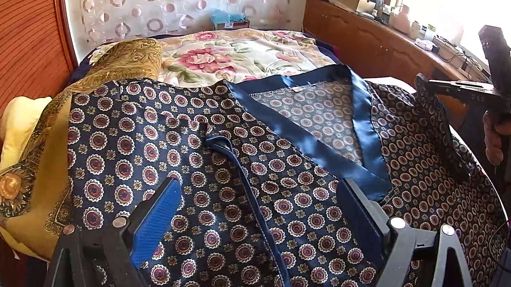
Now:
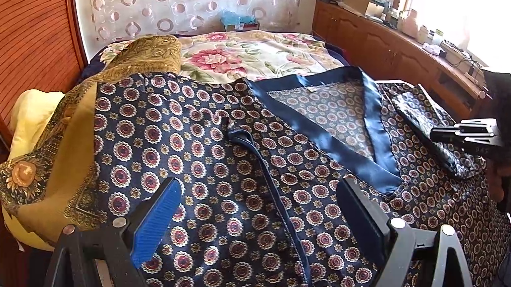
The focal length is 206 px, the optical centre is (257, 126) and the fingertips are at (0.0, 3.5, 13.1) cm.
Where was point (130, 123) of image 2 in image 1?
[102, 135]
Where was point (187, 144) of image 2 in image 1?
[162, 153]
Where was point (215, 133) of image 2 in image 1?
[193, 140]
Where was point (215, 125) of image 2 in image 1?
[192, 131]
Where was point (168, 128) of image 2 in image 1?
[141, 138]
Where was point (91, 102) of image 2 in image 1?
[68, 113]
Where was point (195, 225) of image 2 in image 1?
[172, 238]
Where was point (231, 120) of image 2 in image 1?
[210, 126]
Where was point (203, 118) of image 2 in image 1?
[180, 125]
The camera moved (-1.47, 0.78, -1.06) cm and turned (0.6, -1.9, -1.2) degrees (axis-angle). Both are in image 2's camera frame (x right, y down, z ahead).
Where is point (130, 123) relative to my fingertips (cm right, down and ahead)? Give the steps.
Match in image 1: (102, 135)
Lens distortion: too large to triangulate
Estimated depth: about 14.1 cm
Right of the camera: about -10.2 cm
Down from the camera: about -0.2 cm
From the fingertips = (right, down, depth) - fingertips = (-10.2, -0.2, 14.1) - (0.0, 3.5, 13.1) = (-10.2, -3.7, 1.0) cm
Would the fingertips close on that exact spot? no
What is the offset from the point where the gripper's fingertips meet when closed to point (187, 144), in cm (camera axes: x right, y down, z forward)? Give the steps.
Match in image 1: (162, 153)
Lens distortion: too large to triangulate
Estimated depth: about 17.9 cm
Right of the camera: about -6.4 cm
Down from the camera: about 1.6 cm
From the fingertips = (right, down, depth) - fingertips = (-6.4, 1.6, 17.9) - (0.0, 3.5, 13.1) = (-6.4, -1.9, 4.8) cm
Would the fingertips close on that exact spot? no
